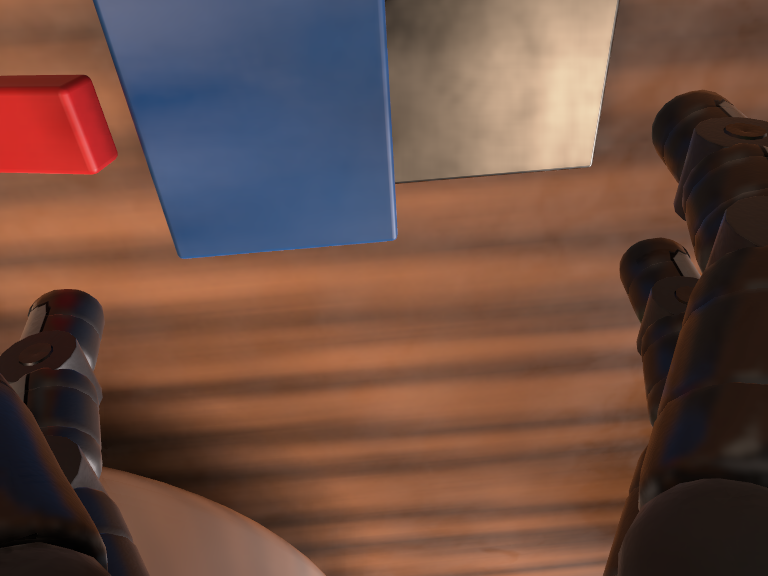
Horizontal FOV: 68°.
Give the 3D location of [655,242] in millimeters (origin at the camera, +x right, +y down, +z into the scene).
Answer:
(67, -11, 141)

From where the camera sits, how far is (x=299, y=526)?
41.7 centimetres

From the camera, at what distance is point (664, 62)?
0.766 ft

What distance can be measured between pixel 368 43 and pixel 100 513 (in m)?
0.119

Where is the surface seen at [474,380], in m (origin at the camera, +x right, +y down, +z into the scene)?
(0.054, 0.055, 0.337)

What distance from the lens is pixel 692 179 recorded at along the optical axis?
9.9cm

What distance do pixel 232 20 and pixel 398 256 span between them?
0.516 ft

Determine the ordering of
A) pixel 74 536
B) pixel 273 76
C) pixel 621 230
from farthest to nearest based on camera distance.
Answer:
pixel 621 230 → pixel 273 76 → pixel 74 536

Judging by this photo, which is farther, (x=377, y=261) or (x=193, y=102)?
(x=377, y=261)

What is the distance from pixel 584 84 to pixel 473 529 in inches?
13.30

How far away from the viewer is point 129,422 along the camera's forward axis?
1.116ft

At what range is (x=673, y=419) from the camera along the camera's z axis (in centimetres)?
5.6

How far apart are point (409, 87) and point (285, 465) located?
0.848 ft

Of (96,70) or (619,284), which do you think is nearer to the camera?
(96,70)

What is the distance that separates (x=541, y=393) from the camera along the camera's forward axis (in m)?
0.348

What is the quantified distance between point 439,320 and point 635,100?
14.1 centimetres

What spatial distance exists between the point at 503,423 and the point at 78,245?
0.859ft

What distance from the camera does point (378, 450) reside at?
37.1cm

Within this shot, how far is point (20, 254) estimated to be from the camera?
26.8 centimetres

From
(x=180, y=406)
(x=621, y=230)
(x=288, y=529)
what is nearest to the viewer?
(x=621, y=230)

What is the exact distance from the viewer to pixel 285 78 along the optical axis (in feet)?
0.486

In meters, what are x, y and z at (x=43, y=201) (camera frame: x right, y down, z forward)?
(-0.151, -0.038, 0.253)
